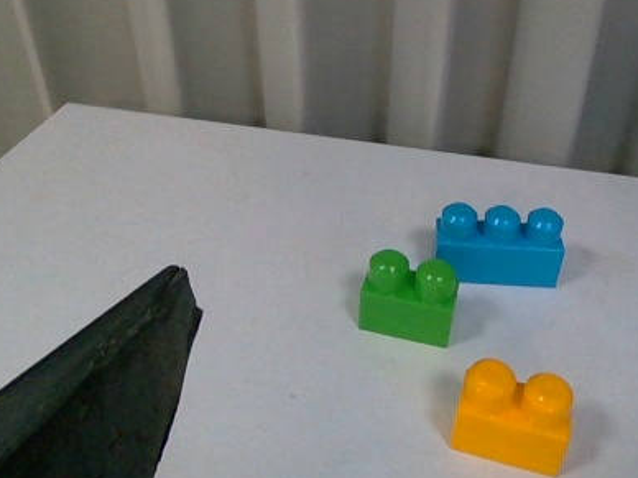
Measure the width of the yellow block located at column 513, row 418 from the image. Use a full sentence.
From the image, the width of the yellow block located at column 513, row 418 is estimated at 6.2 cm.
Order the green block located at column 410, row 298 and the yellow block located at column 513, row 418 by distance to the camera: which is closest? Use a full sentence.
When the green block located at column 410, row 298 and the yellow block located at column 513, row 418 are compared by distance to the camera, the closer is the yellow block.
